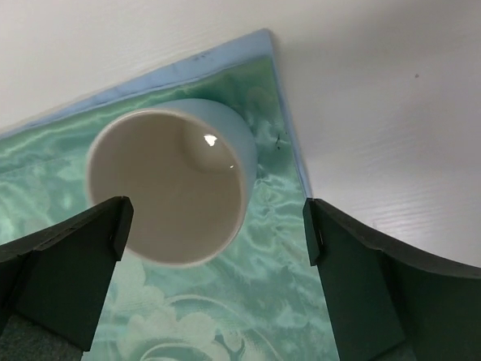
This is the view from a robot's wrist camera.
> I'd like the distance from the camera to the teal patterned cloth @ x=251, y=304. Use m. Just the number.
0.280
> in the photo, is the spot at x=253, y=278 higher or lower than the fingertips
lower
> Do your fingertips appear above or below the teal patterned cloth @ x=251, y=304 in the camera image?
above
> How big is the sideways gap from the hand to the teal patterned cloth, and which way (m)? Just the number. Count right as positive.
0.026
